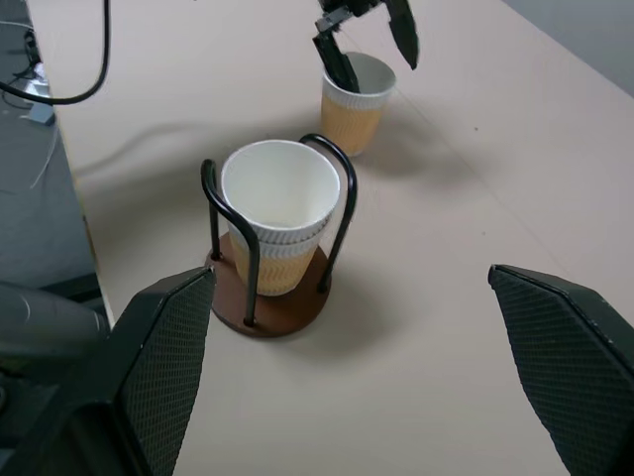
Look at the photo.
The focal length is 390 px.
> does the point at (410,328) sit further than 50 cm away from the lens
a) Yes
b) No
b)
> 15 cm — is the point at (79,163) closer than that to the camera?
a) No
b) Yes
a)
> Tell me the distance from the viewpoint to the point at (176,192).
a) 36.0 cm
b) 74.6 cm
a)
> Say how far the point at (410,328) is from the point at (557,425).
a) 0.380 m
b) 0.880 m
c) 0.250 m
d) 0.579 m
c)
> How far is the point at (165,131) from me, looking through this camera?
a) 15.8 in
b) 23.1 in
a)
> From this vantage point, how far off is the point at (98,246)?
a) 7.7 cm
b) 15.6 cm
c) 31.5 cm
c)
